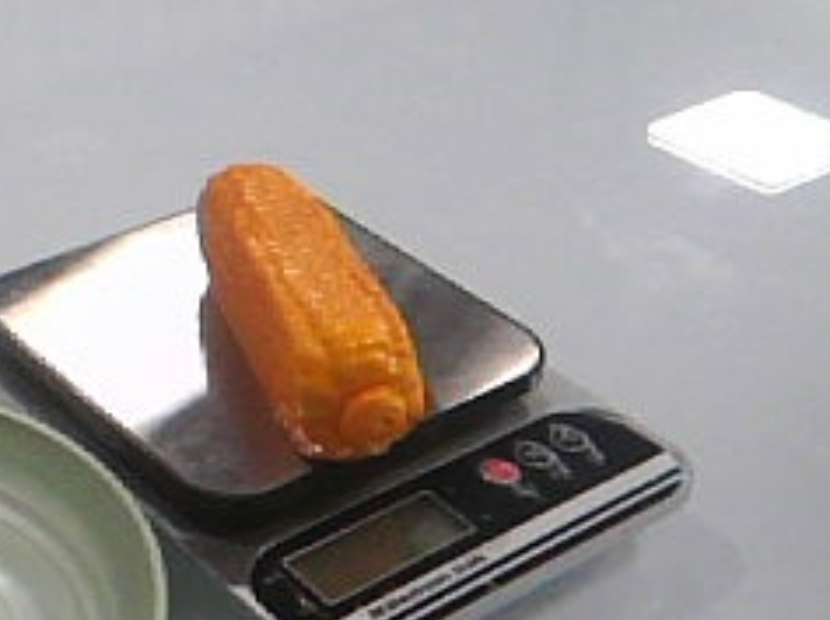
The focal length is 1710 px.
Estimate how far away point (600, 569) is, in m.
0.50
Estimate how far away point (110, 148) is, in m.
0.72
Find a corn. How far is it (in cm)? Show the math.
Pixel: (320, 331)
Opposite edges: (240, 343), (373, 273)
Size in pixels = √((373 - 240)² + (343 - 273)²) = 150 px
Physical size ≈ 4.2 cm
Depth = focal length × physical size / size in pixels = 1710 × 4.2 / 150 = 47.9 cm
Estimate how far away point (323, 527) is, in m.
0.47
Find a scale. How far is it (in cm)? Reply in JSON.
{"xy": [365, 558], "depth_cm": 46.3}
